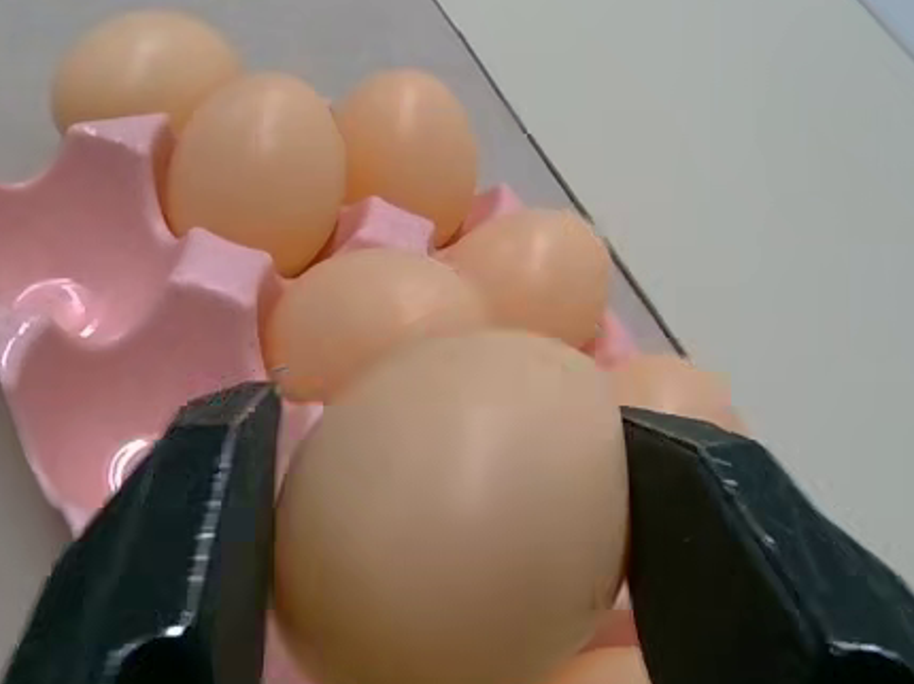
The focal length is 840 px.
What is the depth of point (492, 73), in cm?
33.2
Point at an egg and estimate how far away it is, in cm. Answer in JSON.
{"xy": [453, 527], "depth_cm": 8.0}
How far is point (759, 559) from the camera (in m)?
0.067
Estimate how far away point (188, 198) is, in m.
0.180
